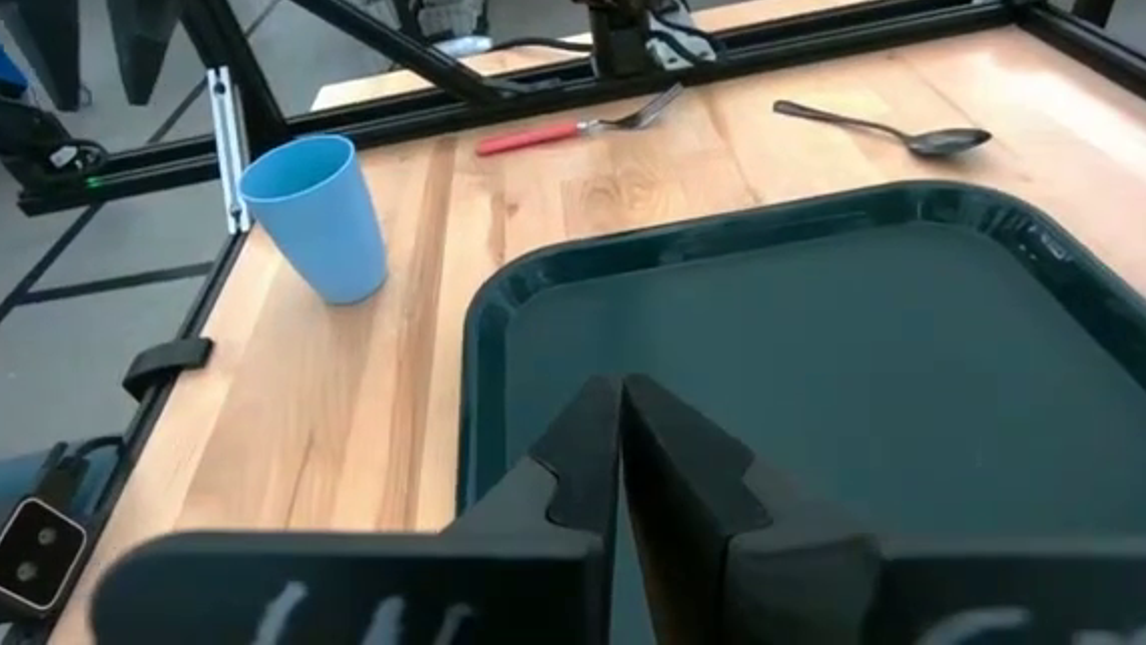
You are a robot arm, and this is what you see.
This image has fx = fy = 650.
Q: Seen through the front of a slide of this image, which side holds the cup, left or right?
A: left
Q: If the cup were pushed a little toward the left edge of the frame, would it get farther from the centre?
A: yes
